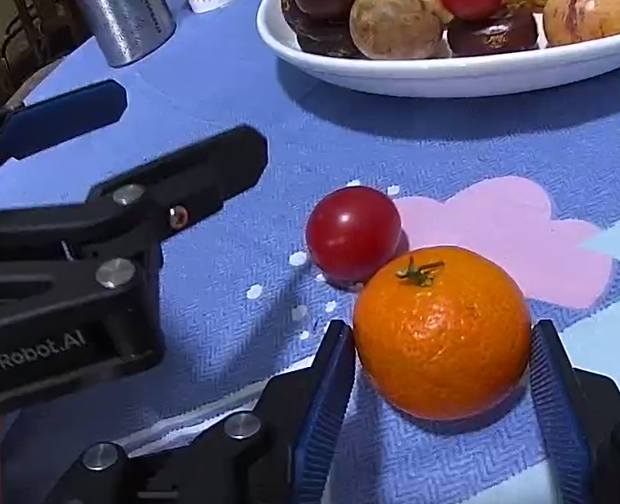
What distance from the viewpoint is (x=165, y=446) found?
15.4 centimetres

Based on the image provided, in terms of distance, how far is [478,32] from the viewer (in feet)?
0.612

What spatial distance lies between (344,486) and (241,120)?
0.189 m

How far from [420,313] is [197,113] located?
0.216m

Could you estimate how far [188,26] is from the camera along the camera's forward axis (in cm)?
39.2

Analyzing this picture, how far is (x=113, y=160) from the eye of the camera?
0.281m

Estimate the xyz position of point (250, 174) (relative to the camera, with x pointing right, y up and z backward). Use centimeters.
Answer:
(-1.7, 2.1, -13.5)

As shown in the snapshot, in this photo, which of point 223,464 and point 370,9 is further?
point 370,9

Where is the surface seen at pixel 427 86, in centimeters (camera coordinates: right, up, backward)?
(4.3, 6.3, -17.6)

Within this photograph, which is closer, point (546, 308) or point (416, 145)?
point (546, 308)

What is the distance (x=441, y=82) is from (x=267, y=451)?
145 mm

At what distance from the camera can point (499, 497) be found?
0.357 feet

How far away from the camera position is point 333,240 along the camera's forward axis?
0.150 metres

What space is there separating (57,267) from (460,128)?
0.167 metres

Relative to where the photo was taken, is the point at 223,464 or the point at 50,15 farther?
the point at 50,15

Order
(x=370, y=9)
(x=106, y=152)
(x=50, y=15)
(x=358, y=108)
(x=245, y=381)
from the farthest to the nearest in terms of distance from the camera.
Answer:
(x=50, y=15), (x=106, y=152), (x=358, y=108), (x=370, y=9), (x=245, y=381)

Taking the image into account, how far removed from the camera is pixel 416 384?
0.107m

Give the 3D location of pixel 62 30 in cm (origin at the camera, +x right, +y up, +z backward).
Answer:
(-103.7, 81.1, -164.0)

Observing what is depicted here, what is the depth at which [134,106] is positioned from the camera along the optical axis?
31.9 cm

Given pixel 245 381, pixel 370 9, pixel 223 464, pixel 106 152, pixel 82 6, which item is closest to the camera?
pixel 223 464

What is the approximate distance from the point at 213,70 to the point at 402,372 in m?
0.263

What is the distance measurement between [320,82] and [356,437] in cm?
18.4

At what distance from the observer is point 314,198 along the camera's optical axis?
0.199 metres
